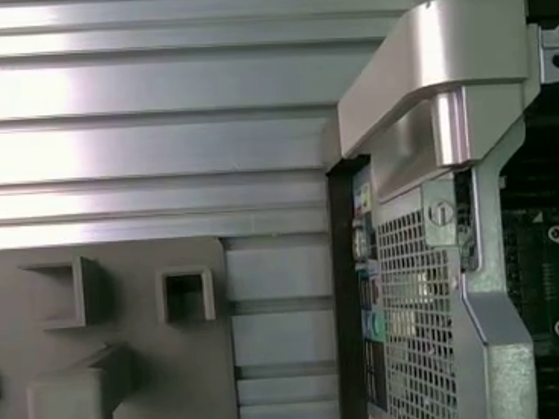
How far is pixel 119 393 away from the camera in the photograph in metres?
0.304

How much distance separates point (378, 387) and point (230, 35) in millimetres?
229

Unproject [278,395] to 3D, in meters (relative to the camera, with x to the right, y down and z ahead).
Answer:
(0.000, 0.113, 0.359)

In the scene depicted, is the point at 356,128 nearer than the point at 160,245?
Yes

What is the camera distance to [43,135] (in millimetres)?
363

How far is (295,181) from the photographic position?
0.379 metres

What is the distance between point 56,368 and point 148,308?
0.212 feet

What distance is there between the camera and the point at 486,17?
0.219 m

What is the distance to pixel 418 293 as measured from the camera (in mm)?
265

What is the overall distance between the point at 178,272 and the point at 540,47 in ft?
0.634

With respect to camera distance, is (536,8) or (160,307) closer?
(536,8)

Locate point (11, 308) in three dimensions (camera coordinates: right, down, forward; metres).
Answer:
(-0.160, 0.059, 0.340)

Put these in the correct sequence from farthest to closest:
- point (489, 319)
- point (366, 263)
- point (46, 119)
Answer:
point (46, 119) > point (366, 263) > point (489, 319)

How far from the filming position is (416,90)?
224 millimetres

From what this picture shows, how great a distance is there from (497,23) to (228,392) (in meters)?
0.240

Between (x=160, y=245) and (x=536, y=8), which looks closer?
(x=536, y=8)

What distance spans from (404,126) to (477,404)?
12.5 cm

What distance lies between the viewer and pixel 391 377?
12.00 inches

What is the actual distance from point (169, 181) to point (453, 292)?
0.653 ft

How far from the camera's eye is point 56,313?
0.343 m

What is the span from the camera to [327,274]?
1.225 feet

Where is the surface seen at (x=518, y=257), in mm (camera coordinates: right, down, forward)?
(139, 29, 368)

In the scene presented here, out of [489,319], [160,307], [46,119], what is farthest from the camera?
[46,119]
